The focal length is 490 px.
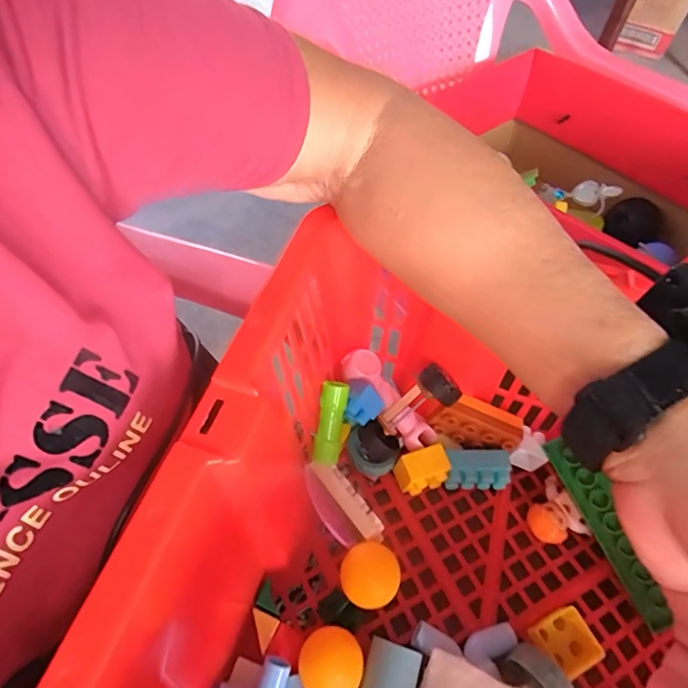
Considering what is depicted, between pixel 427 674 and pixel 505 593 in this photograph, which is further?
pixel 505 593

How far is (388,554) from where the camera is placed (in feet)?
1.002

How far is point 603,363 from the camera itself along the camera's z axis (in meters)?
0.195

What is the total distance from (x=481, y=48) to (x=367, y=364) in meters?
0.585

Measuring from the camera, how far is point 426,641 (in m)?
0.288

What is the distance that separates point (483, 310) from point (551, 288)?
3.2 centimetres

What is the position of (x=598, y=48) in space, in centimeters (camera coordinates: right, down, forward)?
(36.0, -41.8, 68.7)

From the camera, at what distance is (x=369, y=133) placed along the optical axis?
23.9 centimetres

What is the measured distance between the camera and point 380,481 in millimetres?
362

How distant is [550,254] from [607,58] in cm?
65.5

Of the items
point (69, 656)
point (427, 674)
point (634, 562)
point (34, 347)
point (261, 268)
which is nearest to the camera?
point (69, 656)

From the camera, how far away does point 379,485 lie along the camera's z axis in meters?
0.360

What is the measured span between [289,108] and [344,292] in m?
0.129

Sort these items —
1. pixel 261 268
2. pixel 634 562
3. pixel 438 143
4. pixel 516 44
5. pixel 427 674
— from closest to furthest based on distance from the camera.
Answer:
1. pixel 438 143
2. pixel 427 674
3. pixel 634 562
4. pixel 261 268
5. pixel 516 44

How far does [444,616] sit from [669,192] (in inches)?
24.56

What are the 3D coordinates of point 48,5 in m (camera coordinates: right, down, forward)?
(-0.097, -0.111, 0.160)

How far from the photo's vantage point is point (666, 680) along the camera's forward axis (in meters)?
0.195

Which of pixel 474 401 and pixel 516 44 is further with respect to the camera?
pixel 516 44

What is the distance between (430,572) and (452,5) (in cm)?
69.3

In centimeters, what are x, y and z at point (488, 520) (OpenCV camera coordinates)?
(10.4, 12.7, 35.1)

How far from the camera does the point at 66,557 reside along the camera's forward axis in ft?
0.753

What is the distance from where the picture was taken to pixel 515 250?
0.215 meters

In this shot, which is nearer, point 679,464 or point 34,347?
point 679,464
